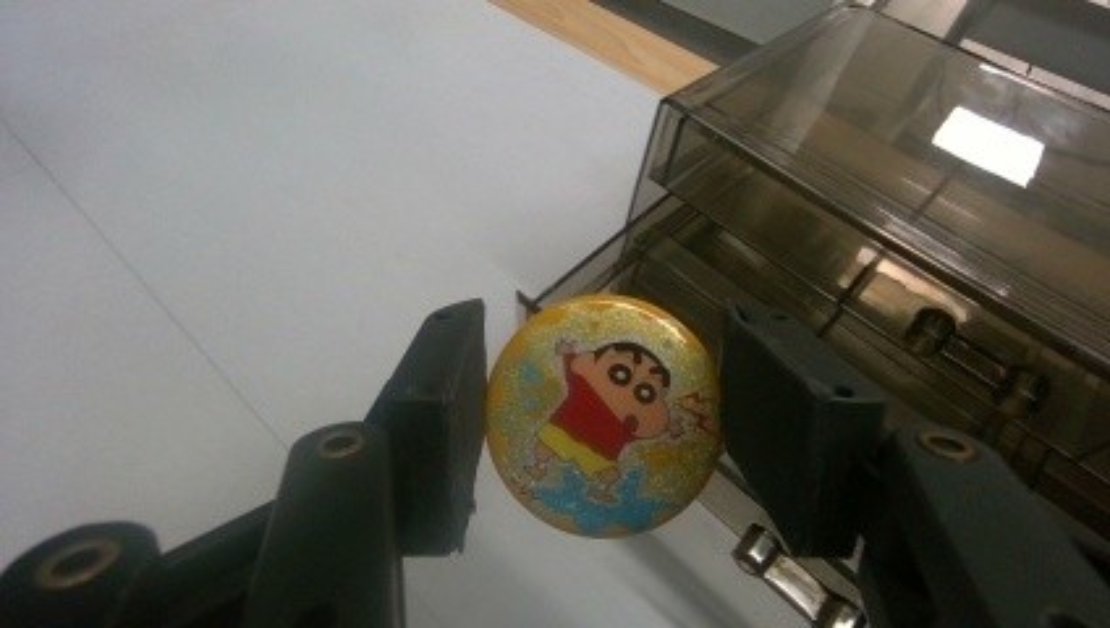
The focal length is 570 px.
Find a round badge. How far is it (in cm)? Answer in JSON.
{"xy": [603, 422], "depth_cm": 8.3}
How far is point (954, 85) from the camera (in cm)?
21.0
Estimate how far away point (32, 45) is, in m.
0.33
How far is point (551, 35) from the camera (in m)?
0.43
